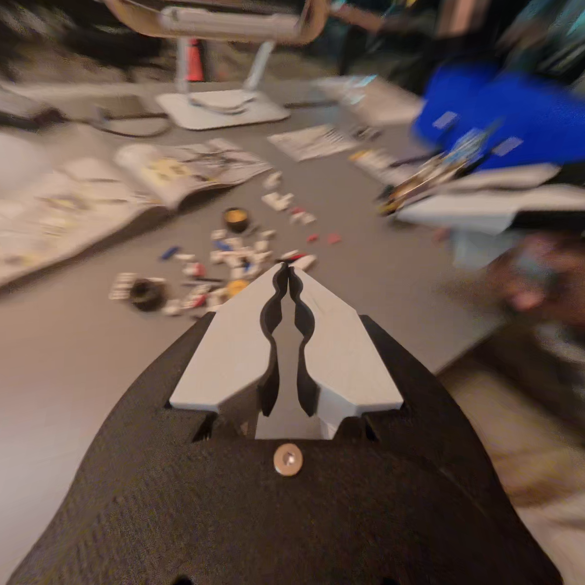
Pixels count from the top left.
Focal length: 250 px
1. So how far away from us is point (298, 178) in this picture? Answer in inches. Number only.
15.2
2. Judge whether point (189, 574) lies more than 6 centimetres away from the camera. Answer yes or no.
no
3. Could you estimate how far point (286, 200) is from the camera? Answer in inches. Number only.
13.5
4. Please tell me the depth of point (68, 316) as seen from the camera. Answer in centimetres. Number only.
21.5
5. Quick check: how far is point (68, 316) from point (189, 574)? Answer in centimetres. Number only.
25.4
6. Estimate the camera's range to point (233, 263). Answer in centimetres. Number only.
26.4
